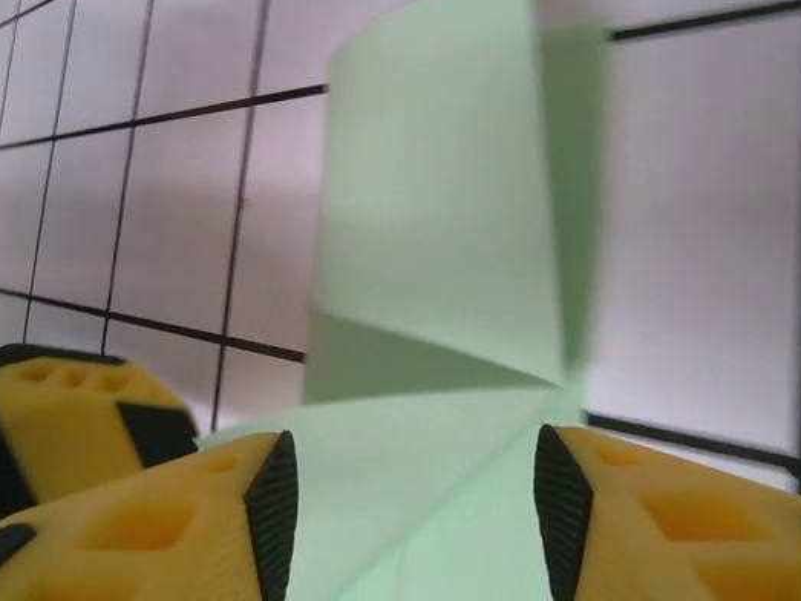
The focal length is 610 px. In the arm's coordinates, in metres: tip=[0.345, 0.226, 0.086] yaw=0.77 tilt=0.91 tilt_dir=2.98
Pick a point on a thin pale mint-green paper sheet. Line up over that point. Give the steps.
Thin pale mint-green paper sheet: pixel (457, 249)
Spot straight below the gripper: (599, 427)
Error right in the picture: about -0.039 m
Error up in the picture: about 0.050 m
Picture right, in the arm's axes = (cos(yaw), sin(yaw)) = (cos(0.77), sin(0.77)) = (0.718, 0.696)
Picture up, in the arm's axes = (-sin(yaw), cos(yaw)) = (-0.696, 0.718)
Move = error right * picture right + error up * picture up = -0.039 * (0.718, 0.696) + 0.050 * (-0.696, 0.718) = (-0.063, 0.009) m
Goal = tip + move = (0.345, 0.226) + (-0.063, 0.009) = (0.282, 0.235) m
Length of the move = sqrt((-0.063)^2 + 0.009^2) = 0.064 m
Lined up already (within 0.02 m)? 0.064 >= 0.02, so no
